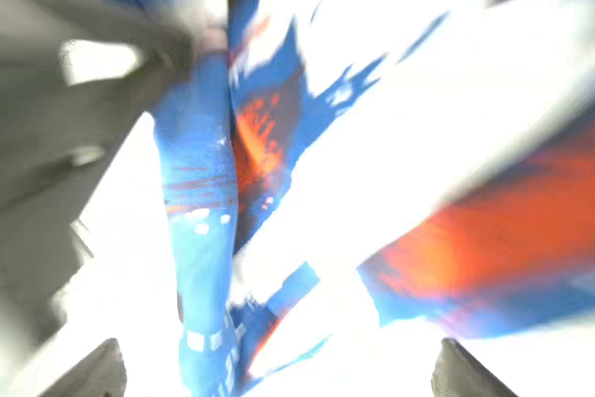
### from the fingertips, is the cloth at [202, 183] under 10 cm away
yes

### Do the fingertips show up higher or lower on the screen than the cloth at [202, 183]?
lower

